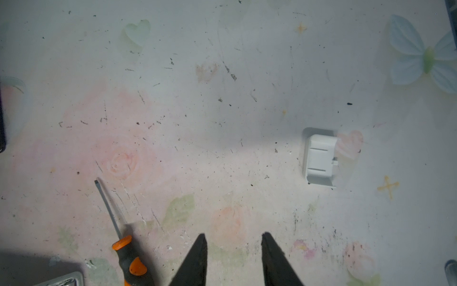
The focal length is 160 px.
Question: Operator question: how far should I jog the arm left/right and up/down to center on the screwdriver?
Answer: left by 104 mm / down by 109 mm

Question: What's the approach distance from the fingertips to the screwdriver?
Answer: roughly 40 mm

